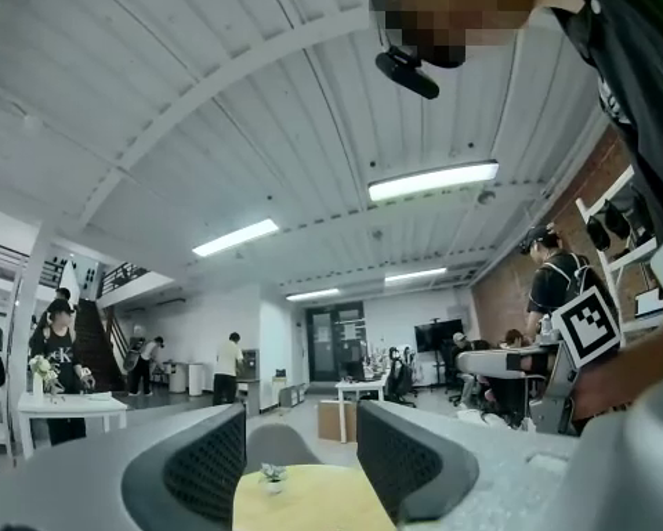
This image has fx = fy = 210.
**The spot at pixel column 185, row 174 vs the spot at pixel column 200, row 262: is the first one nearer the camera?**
yes

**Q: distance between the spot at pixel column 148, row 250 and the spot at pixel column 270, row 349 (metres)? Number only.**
3.26

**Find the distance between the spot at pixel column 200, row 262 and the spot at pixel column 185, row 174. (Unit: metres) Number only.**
2.10

